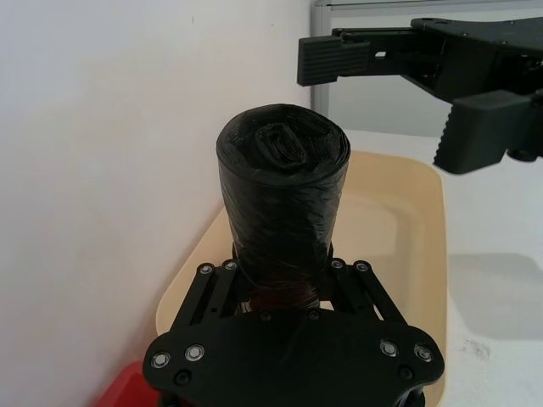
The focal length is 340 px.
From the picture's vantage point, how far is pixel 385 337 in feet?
0.350

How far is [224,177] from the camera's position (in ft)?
0.377

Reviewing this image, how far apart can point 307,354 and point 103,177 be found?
0.643 ft

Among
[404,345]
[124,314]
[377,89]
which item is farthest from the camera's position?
[377,89]

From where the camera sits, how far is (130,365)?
265mm

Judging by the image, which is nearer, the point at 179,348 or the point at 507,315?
the point at 179,348

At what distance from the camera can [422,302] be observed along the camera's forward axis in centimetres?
35.2

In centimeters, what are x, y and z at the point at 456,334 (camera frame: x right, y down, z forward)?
(19.8, 13.9, 35.3)

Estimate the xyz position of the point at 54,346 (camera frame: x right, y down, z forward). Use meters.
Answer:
(-0.144, 0.095, 0.221)

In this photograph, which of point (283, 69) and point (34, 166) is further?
point (283, 69)

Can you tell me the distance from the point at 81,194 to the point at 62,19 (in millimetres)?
104

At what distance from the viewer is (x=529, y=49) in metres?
0.105

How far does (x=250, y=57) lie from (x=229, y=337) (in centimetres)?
40.3

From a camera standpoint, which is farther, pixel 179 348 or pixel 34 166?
pixel 34 166

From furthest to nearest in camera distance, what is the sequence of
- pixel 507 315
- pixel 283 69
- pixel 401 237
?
pixel 283 69 > pixel 401 237 > pixel 507 315

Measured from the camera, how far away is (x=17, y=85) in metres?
0.168

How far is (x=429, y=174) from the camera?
0.465m

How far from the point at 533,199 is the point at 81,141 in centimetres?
62.2

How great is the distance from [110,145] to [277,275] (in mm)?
167

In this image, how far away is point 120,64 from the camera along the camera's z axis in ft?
0.756

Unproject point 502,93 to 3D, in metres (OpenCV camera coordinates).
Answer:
(0.060, -0.029, 0.086)

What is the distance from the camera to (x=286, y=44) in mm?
566

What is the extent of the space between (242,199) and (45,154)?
0.145 m
